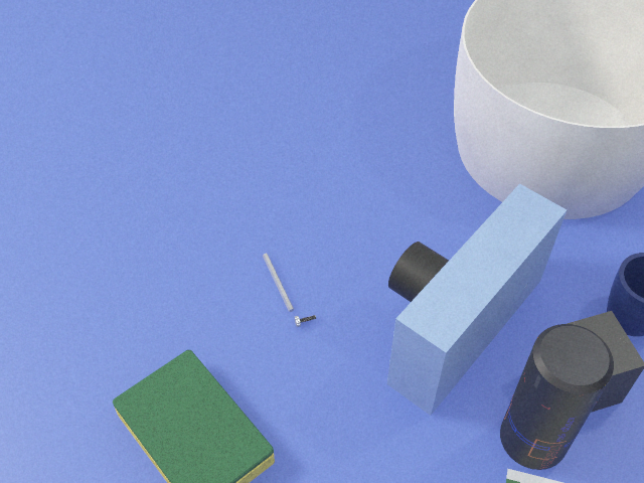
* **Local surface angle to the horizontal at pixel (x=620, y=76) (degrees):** 80
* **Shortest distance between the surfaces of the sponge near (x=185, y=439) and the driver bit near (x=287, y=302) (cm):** 9
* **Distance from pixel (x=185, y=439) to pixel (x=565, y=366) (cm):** 28
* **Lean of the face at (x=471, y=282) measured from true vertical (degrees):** 90
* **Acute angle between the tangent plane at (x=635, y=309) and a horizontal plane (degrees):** 88
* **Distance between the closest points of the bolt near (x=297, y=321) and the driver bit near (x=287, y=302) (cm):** 1
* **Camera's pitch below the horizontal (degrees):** 52
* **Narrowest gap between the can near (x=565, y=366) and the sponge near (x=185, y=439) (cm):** 18
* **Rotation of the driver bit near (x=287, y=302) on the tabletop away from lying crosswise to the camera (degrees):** 67
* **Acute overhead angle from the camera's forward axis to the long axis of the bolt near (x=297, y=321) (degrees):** 73
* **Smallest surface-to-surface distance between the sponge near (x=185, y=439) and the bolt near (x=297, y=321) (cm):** 9
